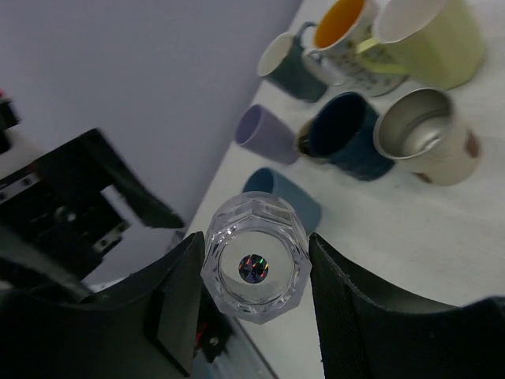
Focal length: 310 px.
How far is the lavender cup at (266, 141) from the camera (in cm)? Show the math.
Actual size: about 6.7 cm
Opposite edges: (260, 155), (278, 119)
Size in the image = sqrt((278 - 260)^2 + (155 - 119)^2) = 40 px
Depth = focal length * actual size / size in the image = 310 * 6.7 / 40 = 51.9 cm
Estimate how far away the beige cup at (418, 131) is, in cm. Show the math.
Actual size: about 10.4 cm
Opposite edges: (398, 101), (454, 184)
Size in the image = sqrt((454 - 398)^2 + (184 - 101)^2) = 100 px
Depth = focal length * actual size / size in the image = 310 * 10.4 / 100 = 32.2 cm
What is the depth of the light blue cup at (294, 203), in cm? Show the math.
Actual size: about 11.9 cm
Opposite edges: (251, 176), (320, 220)
Size in the image = sqrt((320 - 251)^2 + (220 - 176)^2) = 82 px
Depth = focal length * actual size / size in the image = 310 * 11.9 / 82 = 45.0 cm
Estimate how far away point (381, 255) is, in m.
0.359
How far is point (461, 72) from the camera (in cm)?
33.8
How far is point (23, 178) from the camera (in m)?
0.242
